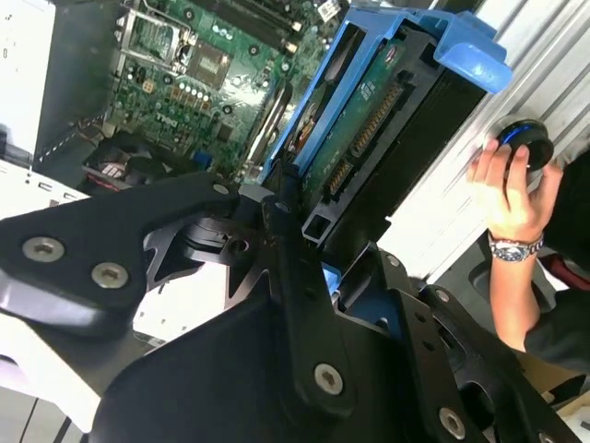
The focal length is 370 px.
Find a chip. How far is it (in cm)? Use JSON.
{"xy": [209, 64], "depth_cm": 40.6}
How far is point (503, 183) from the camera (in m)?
0.440
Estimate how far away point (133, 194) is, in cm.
8.9
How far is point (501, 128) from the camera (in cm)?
45.0
